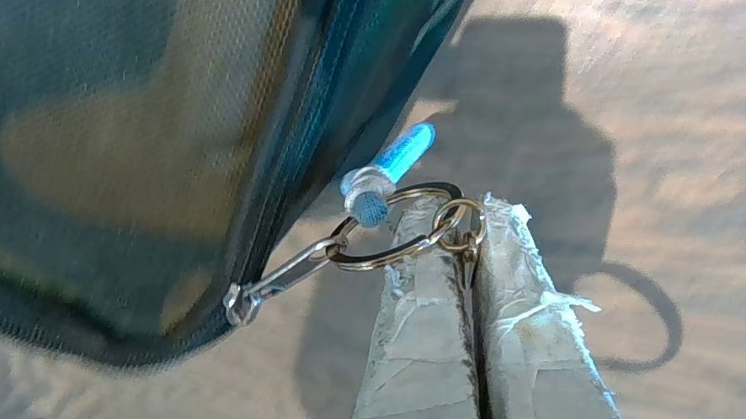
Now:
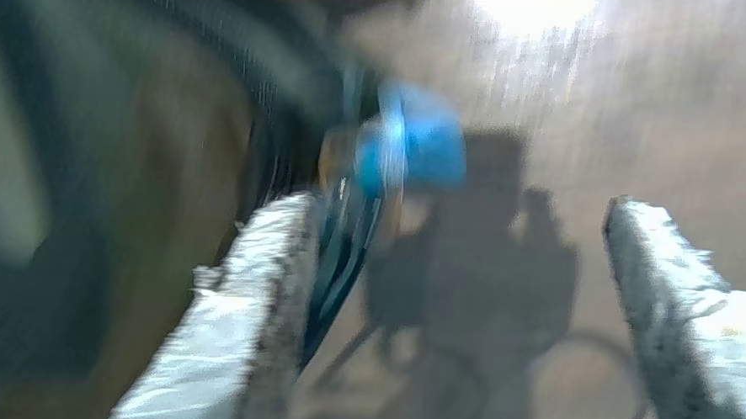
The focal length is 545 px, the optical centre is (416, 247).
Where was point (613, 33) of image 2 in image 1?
out of view
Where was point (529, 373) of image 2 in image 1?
[618, 187]
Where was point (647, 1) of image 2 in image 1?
out of view
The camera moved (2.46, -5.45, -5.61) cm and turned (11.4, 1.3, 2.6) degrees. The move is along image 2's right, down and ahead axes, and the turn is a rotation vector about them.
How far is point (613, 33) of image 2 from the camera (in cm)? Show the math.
Match in image 1: out of view, so can't triangulate
Estimated depth ~ 26.3 cm
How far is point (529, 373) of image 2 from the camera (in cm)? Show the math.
Match in image 1: (618, 187)
Lens distortion: small
With the camera's turn undone = (618, 187) rotated by (-11.4, -1.3, -2.6) degrees = (603, 287)
Parallax in y = 287 - 373 = -86 px
Pixels from centre = 287 - 247 = 40 px
Depth = (focal length * move down - pixels from centre * move ahead) / parallax = (545 * (-5.45) - 40 * (-5.61)) / (-86) = (-2970.25 - (-224.4)) / (-86) = -2745.85 / (-86) = 31.9 cm
